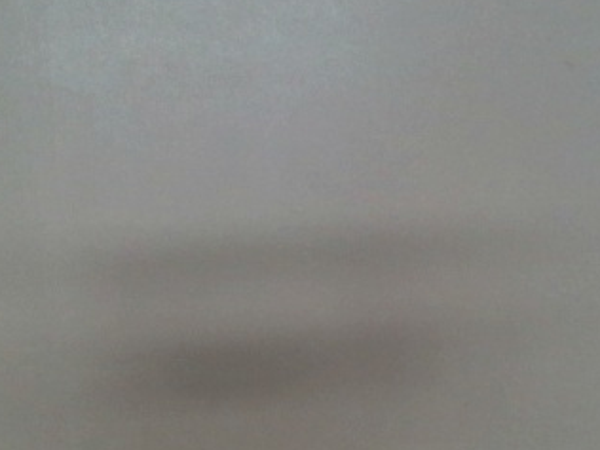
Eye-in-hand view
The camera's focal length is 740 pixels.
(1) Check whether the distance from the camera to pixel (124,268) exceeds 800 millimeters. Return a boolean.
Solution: false
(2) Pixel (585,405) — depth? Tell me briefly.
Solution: Pixel (585,405) is at a depth of 582 millimeters.
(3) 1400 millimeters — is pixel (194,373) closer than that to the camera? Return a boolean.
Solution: true
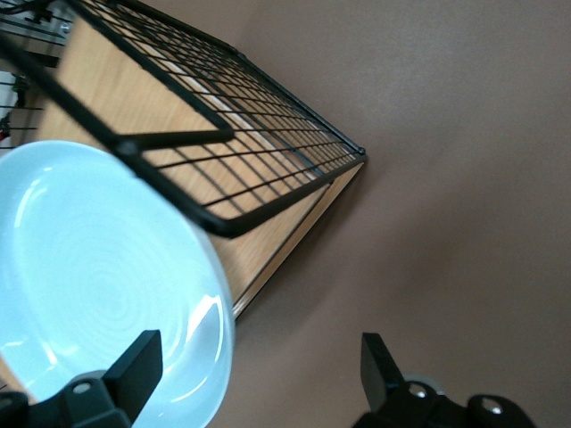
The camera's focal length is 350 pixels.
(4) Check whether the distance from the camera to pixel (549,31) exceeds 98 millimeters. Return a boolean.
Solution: true
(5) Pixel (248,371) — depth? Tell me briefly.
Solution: Pixel (248,371) is at a depth of 402 millimeters.
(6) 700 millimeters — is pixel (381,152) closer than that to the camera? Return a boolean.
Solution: true
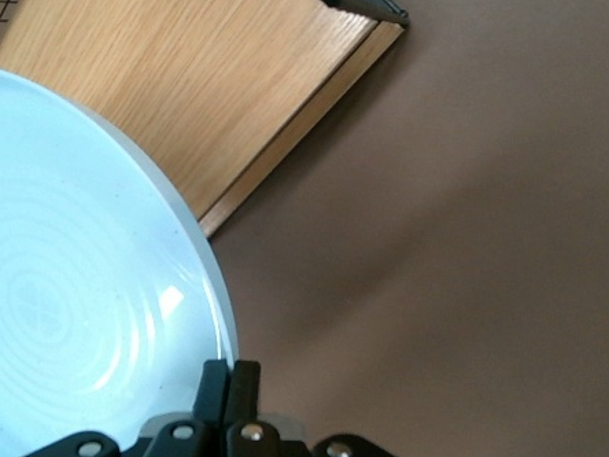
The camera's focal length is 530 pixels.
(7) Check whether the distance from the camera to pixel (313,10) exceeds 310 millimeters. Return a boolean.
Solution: false
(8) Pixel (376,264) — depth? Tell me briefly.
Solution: Pixel (376,264) is at a depth of 450 millimeters.
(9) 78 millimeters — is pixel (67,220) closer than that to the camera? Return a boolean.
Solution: false
